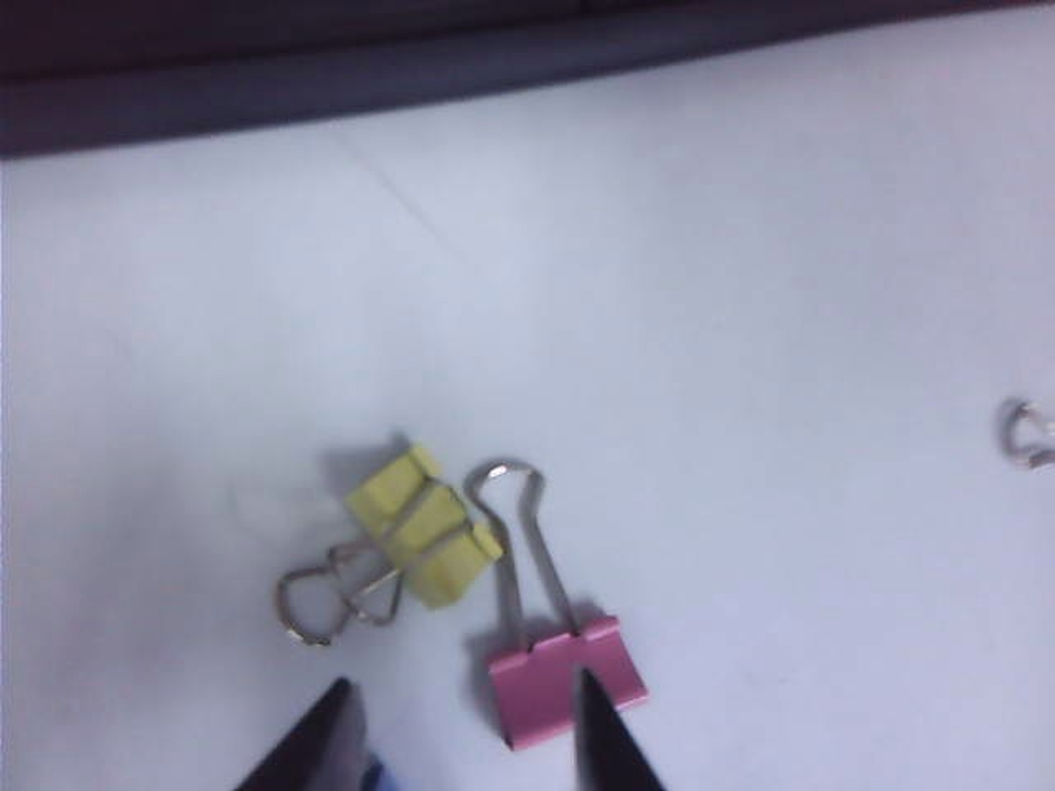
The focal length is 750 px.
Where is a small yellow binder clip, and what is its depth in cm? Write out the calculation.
Position in the image: (437, 551)
Edge pixels: (294, 635), (460, 500)
Size in the image = √((460 - 294)² + (635 - 500)²) = 214 px
True size ≈ 3.5 cm
Depth = focal length · true size / size in the image = 750 · 3.5 / 214 = 12.3 cm
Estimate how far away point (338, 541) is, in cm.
12.8
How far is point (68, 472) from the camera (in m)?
0.119
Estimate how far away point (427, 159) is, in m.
0.142
